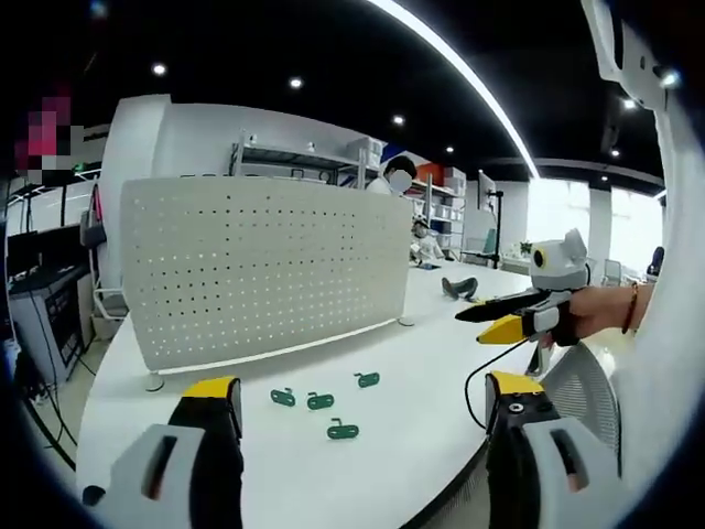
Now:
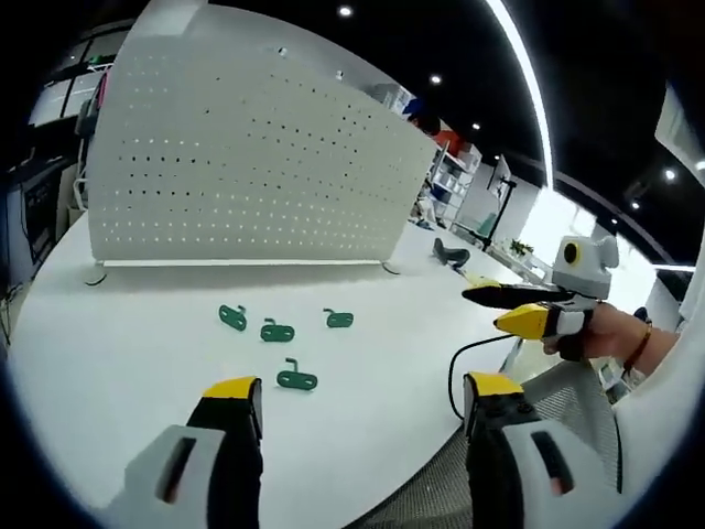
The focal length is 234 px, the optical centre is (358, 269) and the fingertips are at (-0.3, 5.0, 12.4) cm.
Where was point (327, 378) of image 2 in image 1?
[367, 427]
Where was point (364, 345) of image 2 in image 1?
[393, 395]
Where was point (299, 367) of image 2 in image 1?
[342, 423]
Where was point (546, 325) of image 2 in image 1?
[523, 329]
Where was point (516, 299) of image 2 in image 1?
[503, 310]
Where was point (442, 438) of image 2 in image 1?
[469, 450]
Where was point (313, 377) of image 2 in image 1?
[354, 427]
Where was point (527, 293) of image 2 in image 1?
[510, 303]
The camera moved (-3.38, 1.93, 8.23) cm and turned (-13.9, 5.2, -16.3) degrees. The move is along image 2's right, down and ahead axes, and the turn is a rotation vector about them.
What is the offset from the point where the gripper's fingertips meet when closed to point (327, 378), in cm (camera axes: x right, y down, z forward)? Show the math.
Same point in image 1: (367, 427)
Lens distortion: too large to triangulate
Estimated depth ≈ 25.6 cm
Right of the camera ≈ -3.6 cm
Down from the camera ≈ 13.0 cm
Offset = (right, down, depth) − fingertips = (-3.6, 13.0, 25.6) − (-0.3, 5.0, 12.4) = (-3.3, 8.0, 13.2) cm
Between the fingers? no
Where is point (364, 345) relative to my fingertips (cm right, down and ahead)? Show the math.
Same point in image 1: (393, 395)
Lens distortion: noticeable, but triangulation still works here
With the camera's turn undone = (393, 395) rotated by (13.9, -5.2, 16.3) degrees = (344, 331)
Parallax in x = 344 − 364 = -20 px
Pixels from centre = 344 − 358 = -14 px
Depth = (focal length × move right − pixels from centre × move ahead) ÷ parallax = (234 × (-3.38) − (-14) × 8.23) ÷ (-20) = (-790.92 − (-115.22)) ÷ (-20) = -675.7 ÷ (-20) = 33.8 cm
Right of the camera ≈ 0.9 cm
Down from the camera ≈ 11.4 cm
Offset = (right, down, depth) − fingertips = (0.9, 11.4, 33.8) − (-0.3, 5.0, 12.4) = (1.2, 6.4, 21.4) cm
Between the fingers? no
